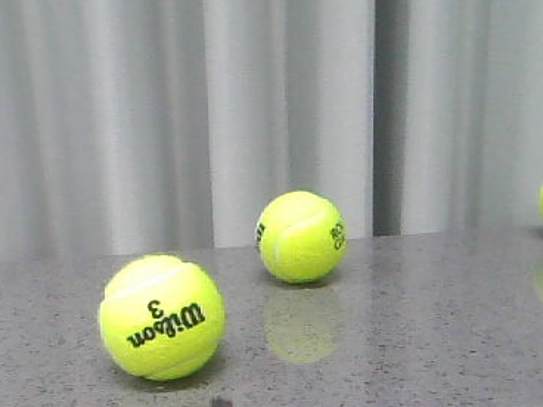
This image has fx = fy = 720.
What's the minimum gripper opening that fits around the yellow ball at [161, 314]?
6.5 cm
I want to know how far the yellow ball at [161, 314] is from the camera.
36.8 cm
